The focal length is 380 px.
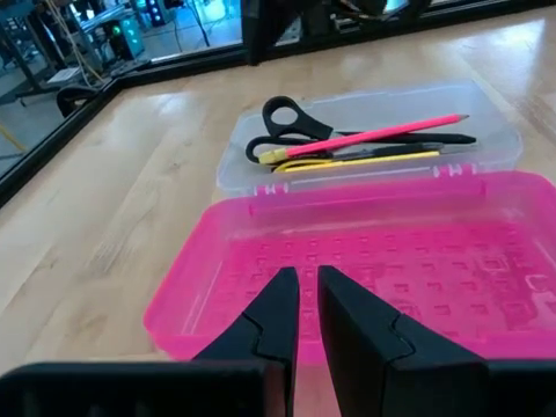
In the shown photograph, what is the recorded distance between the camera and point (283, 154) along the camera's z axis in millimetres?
332

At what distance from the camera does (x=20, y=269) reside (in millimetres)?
318

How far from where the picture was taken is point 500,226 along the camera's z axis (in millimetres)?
244

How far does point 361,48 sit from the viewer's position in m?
0.600

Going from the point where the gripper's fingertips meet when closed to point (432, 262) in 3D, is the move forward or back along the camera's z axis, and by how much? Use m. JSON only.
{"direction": "forward", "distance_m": 0.124}

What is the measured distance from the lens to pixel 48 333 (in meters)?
0.254

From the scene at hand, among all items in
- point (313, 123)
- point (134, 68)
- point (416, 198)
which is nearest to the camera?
point (416, 198)

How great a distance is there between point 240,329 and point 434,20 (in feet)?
2.179

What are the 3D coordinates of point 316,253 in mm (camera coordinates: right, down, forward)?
(27, 31, 259)

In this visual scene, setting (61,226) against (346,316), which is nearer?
(346,316)

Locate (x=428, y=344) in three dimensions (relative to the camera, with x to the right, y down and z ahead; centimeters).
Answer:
(2.5, 2.3, 6.3)

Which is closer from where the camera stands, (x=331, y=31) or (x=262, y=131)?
(x=262, y=131)

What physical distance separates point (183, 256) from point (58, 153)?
0.368 metres

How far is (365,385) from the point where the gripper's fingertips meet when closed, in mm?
43

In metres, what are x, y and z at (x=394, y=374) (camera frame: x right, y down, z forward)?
(0.018, 0.025, 0.056)

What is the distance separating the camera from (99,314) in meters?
0.259

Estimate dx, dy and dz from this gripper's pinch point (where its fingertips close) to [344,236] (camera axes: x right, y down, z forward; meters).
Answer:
(0.039, 0.000, 0.157)

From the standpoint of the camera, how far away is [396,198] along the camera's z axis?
0.898ft

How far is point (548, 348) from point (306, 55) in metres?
0.575

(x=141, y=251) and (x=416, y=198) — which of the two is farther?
(x=141, y=251)

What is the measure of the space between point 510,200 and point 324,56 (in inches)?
17.33

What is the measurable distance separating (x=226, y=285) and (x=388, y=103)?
0.243 m

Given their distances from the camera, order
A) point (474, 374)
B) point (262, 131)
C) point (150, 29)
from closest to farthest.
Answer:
1. point (474, 374)
2. point (262, 131)
3. point (150, 29)

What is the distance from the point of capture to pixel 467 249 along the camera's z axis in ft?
0.774

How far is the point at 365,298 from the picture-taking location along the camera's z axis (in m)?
0.083

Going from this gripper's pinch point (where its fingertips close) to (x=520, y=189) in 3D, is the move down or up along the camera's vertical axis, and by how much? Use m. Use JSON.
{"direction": "up", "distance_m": 0.032}

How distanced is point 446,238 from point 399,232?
30 millimetres
